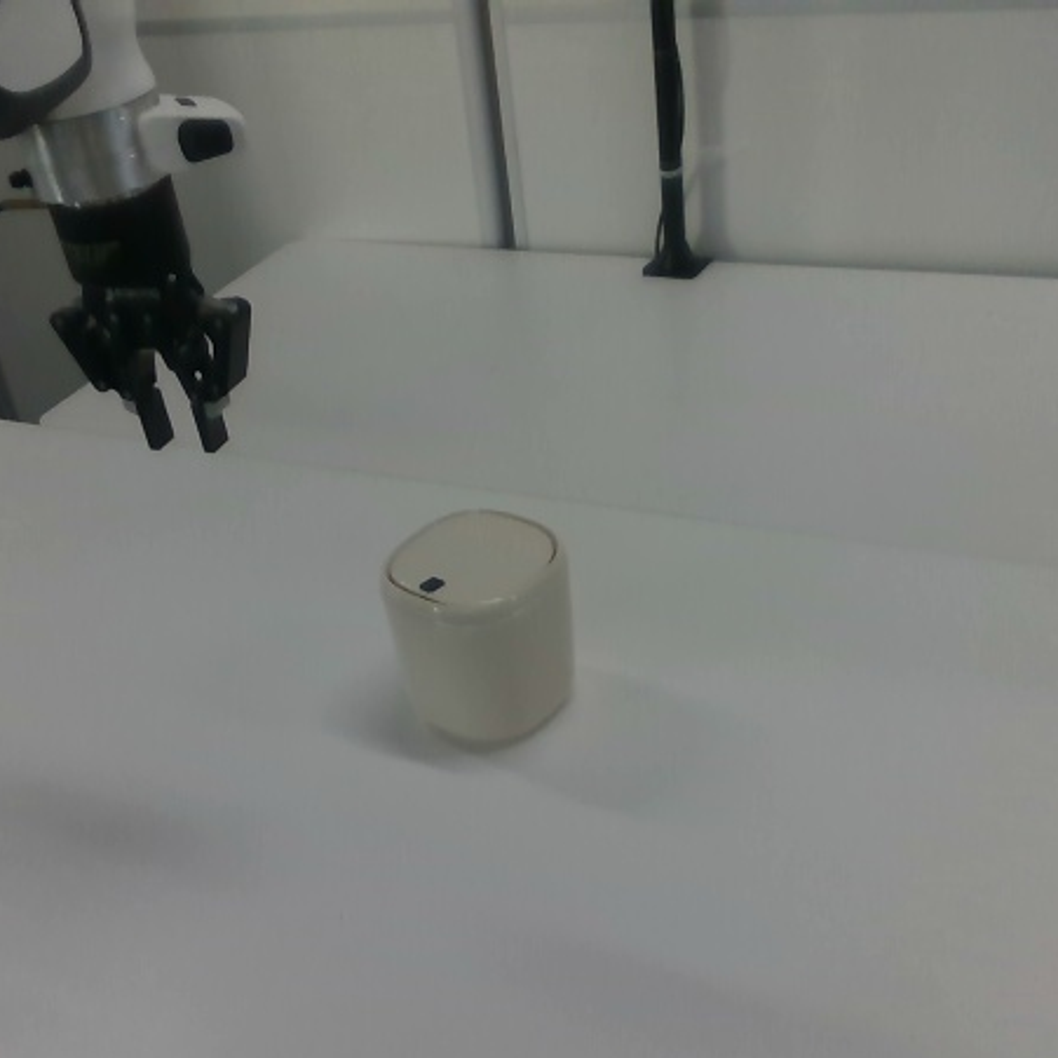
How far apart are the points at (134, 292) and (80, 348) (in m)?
0.068
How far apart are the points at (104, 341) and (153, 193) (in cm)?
12.2
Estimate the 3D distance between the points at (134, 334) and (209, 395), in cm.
6.0
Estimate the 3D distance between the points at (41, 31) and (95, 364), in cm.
24.7
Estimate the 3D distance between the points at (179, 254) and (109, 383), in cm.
11.4
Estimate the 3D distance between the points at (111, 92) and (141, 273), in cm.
10.5
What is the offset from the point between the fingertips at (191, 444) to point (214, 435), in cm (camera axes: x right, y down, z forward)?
2.0, -0.4, -2.2
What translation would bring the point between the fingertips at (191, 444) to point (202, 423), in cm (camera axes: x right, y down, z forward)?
1.3, -1.1, -3.0
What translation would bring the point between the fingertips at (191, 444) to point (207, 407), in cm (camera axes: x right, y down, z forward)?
1.7, -2.1, -3.4
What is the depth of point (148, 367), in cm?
93.9
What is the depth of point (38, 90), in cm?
73.2
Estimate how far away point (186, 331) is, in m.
0.891
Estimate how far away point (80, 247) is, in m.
0.848
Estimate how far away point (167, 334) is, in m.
0.887
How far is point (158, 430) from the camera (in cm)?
95.3
